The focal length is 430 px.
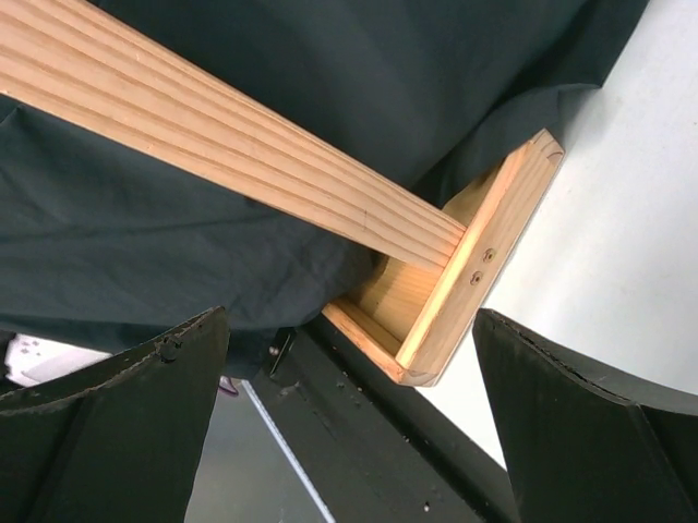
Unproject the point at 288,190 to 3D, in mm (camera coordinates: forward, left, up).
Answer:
(235, 36, 41)

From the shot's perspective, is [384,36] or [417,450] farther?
[417,450]

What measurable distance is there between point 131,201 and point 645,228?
350mm

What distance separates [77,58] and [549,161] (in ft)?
1.01

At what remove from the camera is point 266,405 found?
21.64 inches

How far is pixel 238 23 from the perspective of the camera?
0.23 metres

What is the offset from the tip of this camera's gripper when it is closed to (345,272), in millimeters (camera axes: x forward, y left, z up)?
(255, 7, 9)

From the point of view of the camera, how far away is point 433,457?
0.37 metres

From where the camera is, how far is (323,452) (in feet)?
1.50

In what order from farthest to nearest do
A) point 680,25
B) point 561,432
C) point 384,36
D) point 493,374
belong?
point 680,25, point 384,36, point 493,374, point 561,432

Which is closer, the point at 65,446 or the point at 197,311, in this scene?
the point at 65,446

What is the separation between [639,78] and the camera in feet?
1.03

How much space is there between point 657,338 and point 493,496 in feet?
0.55

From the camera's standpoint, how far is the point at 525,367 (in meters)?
0.10

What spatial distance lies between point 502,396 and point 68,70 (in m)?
0.19

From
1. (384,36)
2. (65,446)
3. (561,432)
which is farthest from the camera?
(384,36)

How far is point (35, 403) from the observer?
6.5 centimetres

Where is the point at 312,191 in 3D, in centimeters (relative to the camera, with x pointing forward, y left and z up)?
(24.4, 2.4, 4.2)

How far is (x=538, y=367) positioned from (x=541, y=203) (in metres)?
0.28

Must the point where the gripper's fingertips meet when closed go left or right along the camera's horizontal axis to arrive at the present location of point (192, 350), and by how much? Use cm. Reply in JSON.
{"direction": "left", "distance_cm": 4.3}

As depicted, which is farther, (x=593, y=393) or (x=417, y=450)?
(x=417, y=450)

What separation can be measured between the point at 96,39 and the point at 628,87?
0.35m

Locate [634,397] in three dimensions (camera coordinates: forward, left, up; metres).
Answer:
(0.070, -0.047, -0.022)

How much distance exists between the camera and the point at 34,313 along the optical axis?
32.1cm

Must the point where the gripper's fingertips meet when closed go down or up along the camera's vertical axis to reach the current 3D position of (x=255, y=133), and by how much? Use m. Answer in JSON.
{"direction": "up", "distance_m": 0.082}

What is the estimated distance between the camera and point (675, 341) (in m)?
0.26

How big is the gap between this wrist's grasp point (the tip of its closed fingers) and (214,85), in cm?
12.4
